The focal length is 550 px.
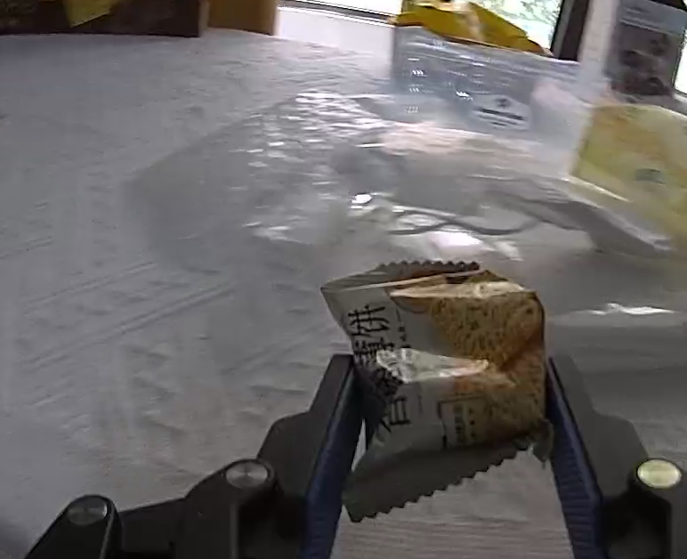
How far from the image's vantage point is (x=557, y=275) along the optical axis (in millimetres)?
247

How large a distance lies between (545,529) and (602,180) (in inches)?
8.49

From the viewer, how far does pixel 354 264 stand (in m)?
0.246

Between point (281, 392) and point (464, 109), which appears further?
point (464, 109)

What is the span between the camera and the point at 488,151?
370 millimetres

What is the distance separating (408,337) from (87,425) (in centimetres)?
11.1

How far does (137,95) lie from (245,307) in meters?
0.263

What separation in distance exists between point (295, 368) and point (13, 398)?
10.3 cm

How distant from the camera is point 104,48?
489 millimetres

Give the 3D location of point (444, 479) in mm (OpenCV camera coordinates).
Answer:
(20, 42, 107)

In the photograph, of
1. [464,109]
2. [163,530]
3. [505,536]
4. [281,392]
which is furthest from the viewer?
[464,109]

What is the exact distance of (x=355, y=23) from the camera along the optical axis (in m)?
2.110

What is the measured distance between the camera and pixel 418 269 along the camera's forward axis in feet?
0.440

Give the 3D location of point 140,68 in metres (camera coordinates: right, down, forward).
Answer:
(-0.189, -0.181, 0.442)

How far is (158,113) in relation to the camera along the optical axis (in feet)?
1.195

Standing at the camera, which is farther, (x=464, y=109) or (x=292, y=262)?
(x=464, y=109)

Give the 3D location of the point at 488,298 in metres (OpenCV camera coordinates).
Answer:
(0.032, 0.004, 0.118)

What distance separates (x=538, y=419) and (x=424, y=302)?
0.117 feet

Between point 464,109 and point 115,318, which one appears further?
point 464,109

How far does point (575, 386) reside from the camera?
0.099 m

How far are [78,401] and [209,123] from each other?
0.246 m

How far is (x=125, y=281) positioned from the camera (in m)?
0.217

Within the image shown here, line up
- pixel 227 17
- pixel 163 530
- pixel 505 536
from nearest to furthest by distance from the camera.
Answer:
pixel 163 530 < pixel 505 536 < pixel 227 17
